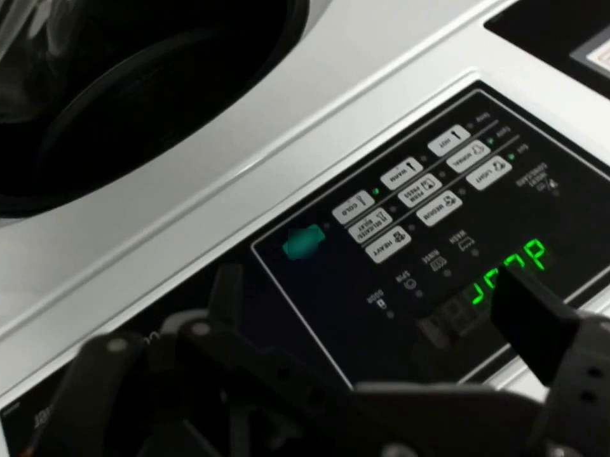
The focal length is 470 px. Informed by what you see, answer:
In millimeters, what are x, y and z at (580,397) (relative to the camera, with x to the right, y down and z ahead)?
(50, 31, 87)

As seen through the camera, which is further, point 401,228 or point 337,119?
point 337,119

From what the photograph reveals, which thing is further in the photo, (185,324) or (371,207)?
(371,207)

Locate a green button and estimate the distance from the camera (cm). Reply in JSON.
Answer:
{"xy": [304, 242], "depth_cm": 25.8}

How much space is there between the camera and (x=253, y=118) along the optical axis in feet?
1.06

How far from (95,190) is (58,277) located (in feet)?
0.25

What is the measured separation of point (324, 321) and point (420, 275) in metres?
0.05

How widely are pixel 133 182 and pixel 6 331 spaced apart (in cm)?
12.3

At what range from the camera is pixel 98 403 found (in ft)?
0.28

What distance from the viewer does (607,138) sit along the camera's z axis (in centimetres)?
25.6

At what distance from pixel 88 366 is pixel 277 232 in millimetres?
173

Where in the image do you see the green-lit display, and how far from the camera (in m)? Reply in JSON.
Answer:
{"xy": [535, 255], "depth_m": 0.232}

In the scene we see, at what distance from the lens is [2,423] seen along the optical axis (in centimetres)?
24.0

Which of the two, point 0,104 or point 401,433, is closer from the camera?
point 401,433

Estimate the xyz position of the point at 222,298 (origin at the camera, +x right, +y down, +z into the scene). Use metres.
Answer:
(-0.024, 0.020, 0.131)

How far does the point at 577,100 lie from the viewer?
10.67 inches

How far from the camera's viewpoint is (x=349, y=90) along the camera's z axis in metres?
0.31

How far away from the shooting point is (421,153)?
27.2cm

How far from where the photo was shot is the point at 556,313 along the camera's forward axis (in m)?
0.13
